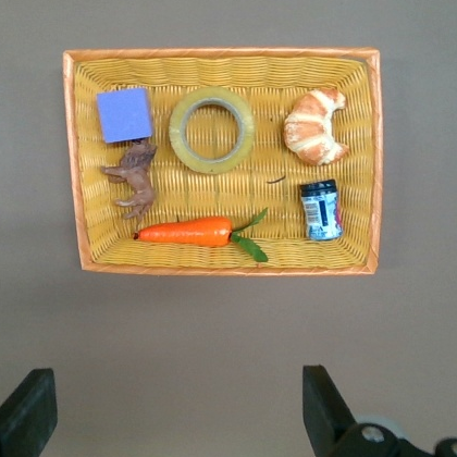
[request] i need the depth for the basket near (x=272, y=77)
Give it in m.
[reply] About 0.556 m.
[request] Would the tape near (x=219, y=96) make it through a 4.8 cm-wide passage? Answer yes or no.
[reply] No.
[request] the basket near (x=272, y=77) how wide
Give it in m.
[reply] About 0.392 m.
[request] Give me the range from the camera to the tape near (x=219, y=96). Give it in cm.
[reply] About 55.4 cm.
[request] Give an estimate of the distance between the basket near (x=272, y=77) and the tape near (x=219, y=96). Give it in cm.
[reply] About 7.5 cm.
